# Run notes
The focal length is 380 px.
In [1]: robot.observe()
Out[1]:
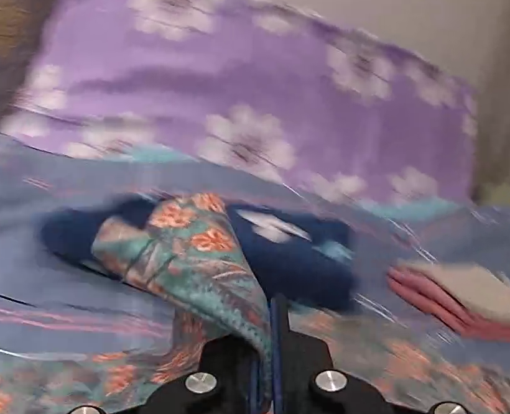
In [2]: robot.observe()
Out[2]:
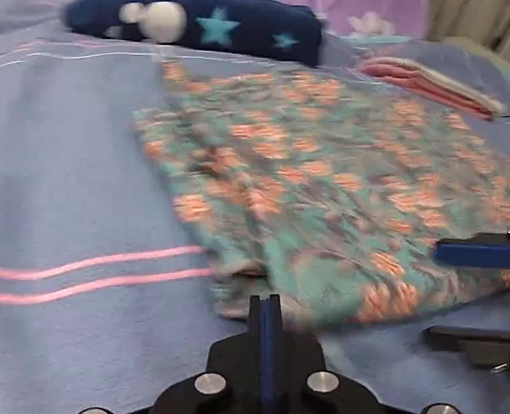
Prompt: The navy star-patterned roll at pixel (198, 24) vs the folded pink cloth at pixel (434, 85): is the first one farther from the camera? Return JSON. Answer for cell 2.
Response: {"answer": false}

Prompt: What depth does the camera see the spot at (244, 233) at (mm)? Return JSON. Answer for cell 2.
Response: {"answer_mm": 189}

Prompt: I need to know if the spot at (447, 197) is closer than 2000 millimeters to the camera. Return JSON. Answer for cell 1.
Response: {"answer": true}

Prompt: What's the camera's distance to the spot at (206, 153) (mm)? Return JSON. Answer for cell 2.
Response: {"answer_mm": 239}

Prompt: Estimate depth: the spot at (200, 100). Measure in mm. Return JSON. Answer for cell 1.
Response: {"answer_mm": 953}

